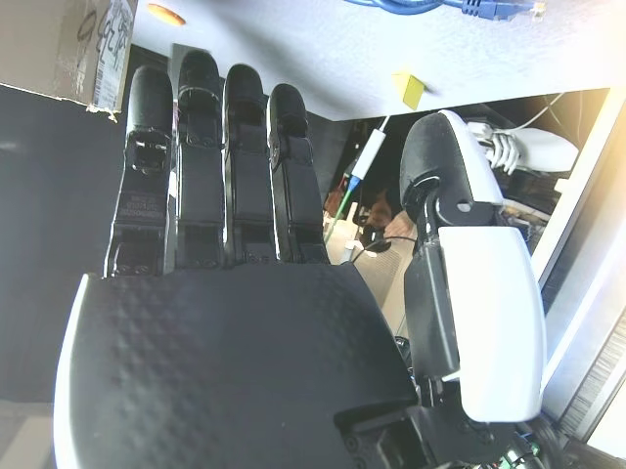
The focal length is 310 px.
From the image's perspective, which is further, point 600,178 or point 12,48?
point 600,178

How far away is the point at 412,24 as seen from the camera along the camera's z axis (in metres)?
0.227

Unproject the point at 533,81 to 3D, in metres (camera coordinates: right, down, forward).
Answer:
(0.180, -0.140, 0.245)

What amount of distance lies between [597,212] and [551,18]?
1.024 ft

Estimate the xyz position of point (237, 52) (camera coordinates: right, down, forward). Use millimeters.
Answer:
(-111, -287, 437)

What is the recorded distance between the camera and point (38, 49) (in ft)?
0.459

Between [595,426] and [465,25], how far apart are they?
1.411 ft

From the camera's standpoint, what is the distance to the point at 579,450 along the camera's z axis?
1.063ft

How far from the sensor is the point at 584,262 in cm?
37.3

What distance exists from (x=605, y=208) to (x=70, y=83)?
543 millimetres

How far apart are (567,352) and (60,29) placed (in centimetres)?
54.2

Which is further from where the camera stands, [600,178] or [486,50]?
[600,178]

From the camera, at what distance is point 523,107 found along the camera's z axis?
813 mm

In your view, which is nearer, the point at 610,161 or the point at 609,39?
the point at 609,39

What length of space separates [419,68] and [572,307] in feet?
1.109

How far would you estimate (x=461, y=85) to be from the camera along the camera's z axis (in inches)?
11.82

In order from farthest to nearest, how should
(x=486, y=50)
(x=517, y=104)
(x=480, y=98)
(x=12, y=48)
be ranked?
(x=517, y=104) > (x=480, y=98) > (x=486, y=50) > (x=12, y=48)

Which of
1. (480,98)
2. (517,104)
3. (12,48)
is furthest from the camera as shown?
(517,104)

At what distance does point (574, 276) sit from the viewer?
1.242ft

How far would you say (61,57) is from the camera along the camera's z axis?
161mm

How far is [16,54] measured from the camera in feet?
0.415

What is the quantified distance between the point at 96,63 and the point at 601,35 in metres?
0.320

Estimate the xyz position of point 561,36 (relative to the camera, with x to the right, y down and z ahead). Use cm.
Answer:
(15.2, -13.3, 18.0)
